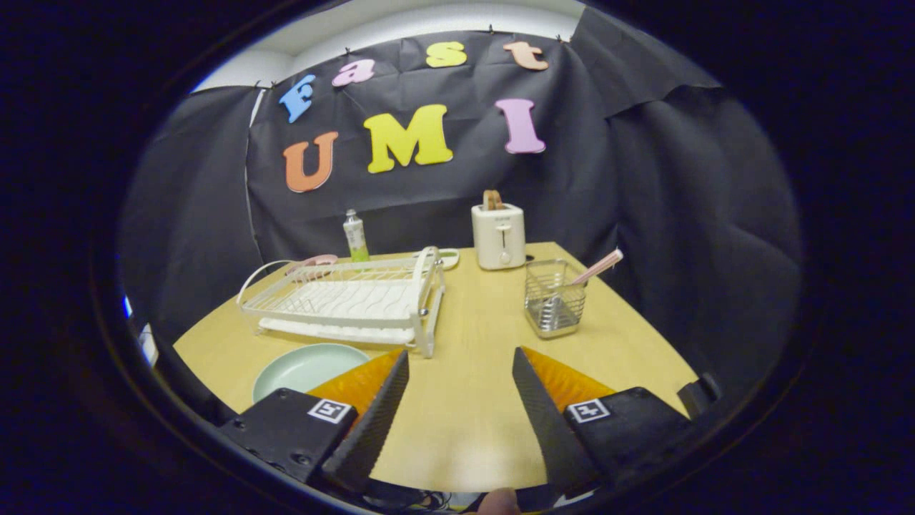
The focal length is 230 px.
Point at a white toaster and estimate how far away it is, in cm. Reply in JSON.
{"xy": [499, 236], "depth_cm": 55.0}
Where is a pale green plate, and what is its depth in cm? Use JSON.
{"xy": [304, 368], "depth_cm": 24.0}
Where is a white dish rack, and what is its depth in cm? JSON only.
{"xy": [350, 300], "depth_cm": 44.5}
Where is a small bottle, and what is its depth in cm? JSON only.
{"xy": [354, 236], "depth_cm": 62.0}
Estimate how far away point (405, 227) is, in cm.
86.4
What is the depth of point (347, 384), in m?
0.088
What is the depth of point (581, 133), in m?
0.724
